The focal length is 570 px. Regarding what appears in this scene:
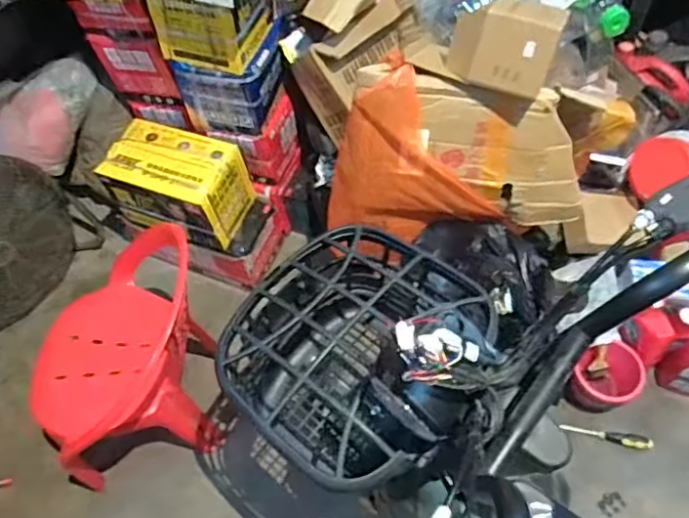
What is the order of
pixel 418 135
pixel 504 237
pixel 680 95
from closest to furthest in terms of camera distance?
pixel 418 135 → pixel 504 237 → pixel 680 95

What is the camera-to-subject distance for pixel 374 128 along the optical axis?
3.573ft

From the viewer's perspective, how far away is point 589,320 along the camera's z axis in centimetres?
52.2

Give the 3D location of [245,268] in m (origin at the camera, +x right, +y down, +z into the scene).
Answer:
(-0.268, 0.025, 1.534)

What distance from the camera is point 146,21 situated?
1307 millimetres

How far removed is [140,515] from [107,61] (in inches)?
44.25

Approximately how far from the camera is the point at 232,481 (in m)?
1.368

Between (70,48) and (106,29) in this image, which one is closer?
(106,29)

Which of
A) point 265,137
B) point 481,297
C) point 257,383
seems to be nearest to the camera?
point 481,297

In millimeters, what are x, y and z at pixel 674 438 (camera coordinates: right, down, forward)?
(769, 417, 1322)

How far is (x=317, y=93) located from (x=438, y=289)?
0.723 metres

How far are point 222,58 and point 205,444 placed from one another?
90.6cm

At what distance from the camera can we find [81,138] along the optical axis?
1.654 metres

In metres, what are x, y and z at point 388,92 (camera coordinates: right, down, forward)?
(0.081, -0.303, 1.036)

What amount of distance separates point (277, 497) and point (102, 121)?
115.1 centimetres

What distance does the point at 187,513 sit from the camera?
1.334m

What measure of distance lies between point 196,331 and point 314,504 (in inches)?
19.05

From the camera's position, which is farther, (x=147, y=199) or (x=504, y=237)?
(x=147, y=199)

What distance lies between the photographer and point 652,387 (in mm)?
1397

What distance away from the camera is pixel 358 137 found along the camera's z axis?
111.5cm

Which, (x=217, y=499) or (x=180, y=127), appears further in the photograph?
(x=180, y=127)

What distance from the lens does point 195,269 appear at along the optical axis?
1.663 meters

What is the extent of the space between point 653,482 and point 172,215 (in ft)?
4.292
